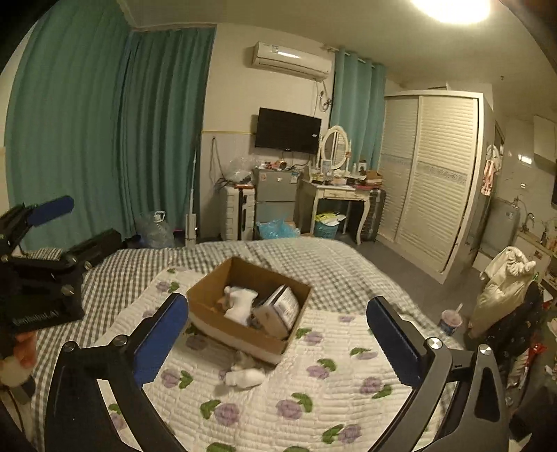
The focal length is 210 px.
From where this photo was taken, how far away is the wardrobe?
Seen from the camera, the wardrobe lies at a depth of 183 cm.
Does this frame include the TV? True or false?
true
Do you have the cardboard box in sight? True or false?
true
